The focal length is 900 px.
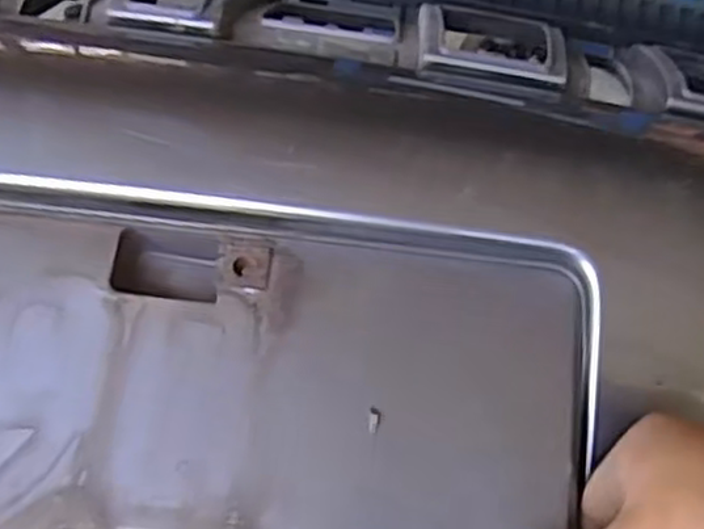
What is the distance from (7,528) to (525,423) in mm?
187

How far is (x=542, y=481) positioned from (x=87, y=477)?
0.163 meters

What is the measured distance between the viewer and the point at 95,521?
1.076 feet

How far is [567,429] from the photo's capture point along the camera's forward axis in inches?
13.16

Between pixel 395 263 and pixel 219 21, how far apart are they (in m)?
0.143

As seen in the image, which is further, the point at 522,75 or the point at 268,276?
the point at 522,75

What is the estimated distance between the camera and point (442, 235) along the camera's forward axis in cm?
35.0

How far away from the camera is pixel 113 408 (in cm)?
33.8

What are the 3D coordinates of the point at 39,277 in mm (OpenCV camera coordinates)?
(-117, 4, 352)

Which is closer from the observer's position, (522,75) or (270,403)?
(270,403)

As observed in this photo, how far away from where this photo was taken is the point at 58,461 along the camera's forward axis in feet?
1.096

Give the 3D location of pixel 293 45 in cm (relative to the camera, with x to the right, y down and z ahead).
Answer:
(-2.7, -10.3, 42.3)

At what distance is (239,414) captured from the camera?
0.336m

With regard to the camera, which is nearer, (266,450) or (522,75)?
(266,450)

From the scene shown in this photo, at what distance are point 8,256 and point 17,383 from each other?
0.049 meters

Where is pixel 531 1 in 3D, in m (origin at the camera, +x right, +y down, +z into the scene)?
(0.099, -0.145, 0.483)

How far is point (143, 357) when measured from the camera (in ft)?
1.122

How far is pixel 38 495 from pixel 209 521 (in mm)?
60

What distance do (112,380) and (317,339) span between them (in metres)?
0.076

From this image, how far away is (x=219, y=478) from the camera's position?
33.1 cm

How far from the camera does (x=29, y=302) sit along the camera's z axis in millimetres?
349
